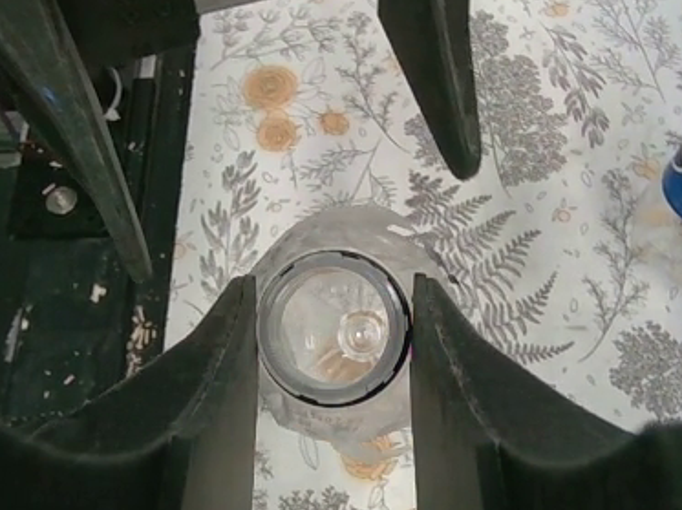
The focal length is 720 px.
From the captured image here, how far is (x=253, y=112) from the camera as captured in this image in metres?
0.488

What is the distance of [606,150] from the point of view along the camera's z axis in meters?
0.461

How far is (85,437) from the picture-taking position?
70 millimetres

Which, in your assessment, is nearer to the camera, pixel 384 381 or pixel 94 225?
pixel 384 381

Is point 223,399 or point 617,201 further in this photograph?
point 617,201

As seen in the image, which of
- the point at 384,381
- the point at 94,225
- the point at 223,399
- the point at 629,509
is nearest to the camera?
the point at 629,509

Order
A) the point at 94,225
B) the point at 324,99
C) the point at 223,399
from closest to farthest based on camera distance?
the point at 223,399
the point at 94,225
the point at 324,99

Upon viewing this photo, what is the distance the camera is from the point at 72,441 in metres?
0.067

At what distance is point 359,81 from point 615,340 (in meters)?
0.238

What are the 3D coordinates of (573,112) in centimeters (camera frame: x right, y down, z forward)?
(15.6, -9.6, 47.5)

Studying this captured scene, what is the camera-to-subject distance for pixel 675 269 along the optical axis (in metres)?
0.421

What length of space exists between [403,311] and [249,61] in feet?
1.356

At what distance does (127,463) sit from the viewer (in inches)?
1.72

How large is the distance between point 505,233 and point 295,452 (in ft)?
0.586

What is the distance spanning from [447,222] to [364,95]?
111 mm

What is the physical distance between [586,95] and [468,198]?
117 mm

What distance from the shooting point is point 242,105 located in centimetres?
49.1

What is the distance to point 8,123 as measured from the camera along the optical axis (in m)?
0.491

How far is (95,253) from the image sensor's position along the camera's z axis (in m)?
0.452

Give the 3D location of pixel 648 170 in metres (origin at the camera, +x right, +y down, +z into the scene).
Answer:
(0.196, -0.054, 0.452)

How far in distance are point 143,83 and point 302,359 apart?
424 mm

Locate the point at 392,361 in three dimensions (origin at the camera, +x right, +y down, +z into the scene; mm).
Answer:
(9, 18, 128)

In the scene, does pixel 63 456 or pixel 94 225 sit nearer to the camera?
pixel 63 456
